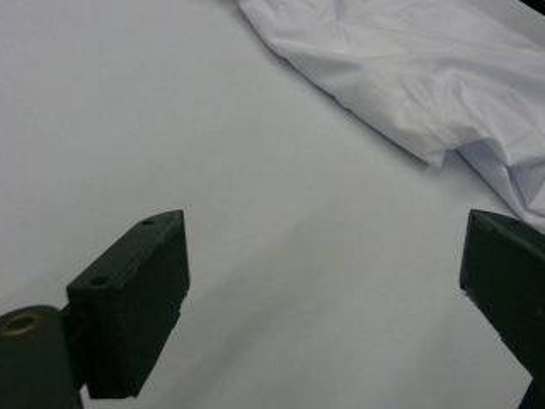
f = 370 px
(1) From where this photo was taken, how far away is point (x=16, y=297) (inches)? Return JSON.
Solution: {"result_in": 5.8}
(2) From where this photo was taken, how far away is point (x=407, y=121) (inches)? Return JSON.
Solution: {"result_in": 9.1}
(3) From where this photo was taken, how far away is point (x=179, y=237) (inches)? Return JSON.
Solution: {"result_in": 3.6}
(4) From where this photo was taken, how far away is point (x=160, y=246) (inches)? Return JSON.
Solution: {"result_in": 3.2}
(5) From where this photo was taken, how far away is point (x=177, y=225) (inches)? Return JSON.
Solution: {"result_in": 3.6}
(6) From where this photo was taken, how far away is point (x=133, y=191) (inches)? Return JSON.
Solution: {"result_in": 7.1}
